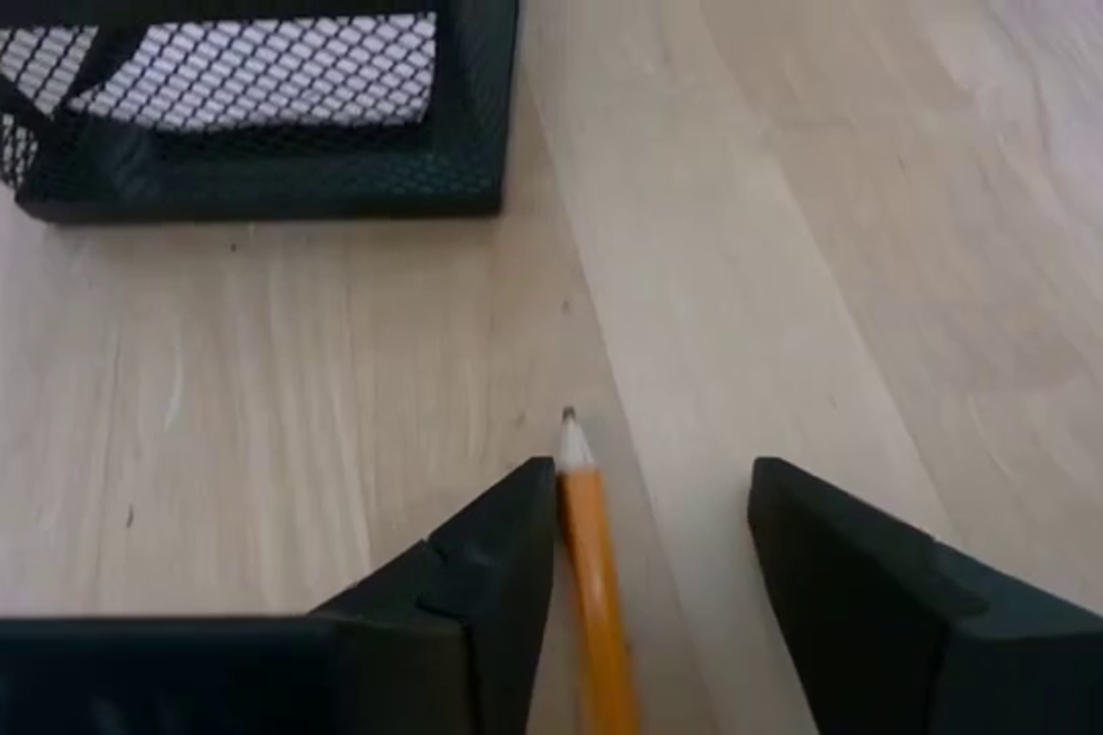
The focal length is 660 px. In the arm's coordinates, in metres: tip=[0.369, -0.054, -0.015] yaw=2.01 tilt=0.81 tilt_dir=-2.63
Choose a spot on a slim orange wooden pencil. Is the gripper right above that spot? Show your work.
Slim orange wooden pencil: at (591, 552)
Going straight down, the gripper lands at: (653, 482)
Offset right in the image ≈ -0.009 m
Offset up in the image ≈ -0.012 m
Image right, in the arm's axes = (cos(yaw), sin(yaw)) = (cos(2.01), sin(2.01)) = (-0.425, 0.905)
Image up, in the arm's axes = (-sin(yaw), cos(yaw)) = (-0.905, -0.425)
Move = offset right × image right + offset up × image up = -0.009 × (-0.425, 0.905) + (-0.012) × (-0.905, -0.425) = (0.015, -0.003) m
Goal = tip + move = (0.369, -0.054) + (0.015, -0.003) = (0.384, -0.057) m
Length of the move = √(0.015² + (-0.003)²) = 0.015 m
Lined up (within 0.02 m)? 0.015 < 0.02, so yes
